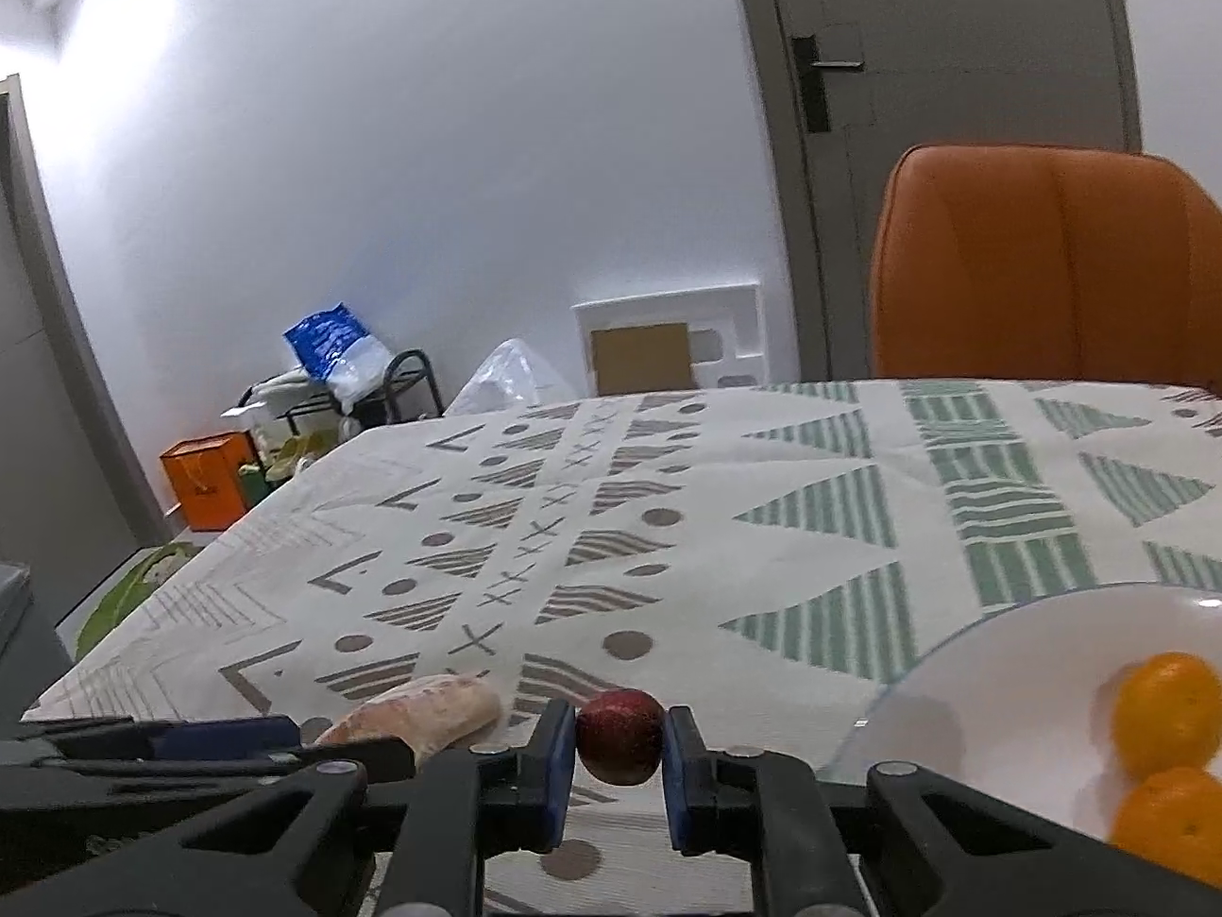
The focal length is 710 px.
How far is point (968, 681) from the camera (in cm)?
18.1
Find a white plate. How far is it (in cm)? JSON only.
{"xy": [1028, 666], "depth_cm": 18.4}
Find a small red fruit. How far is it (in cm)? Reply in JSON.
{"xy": [619, 737], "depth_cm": 12.6}
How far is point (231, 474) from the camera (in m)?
2.153
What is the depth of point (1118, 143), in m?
1.095
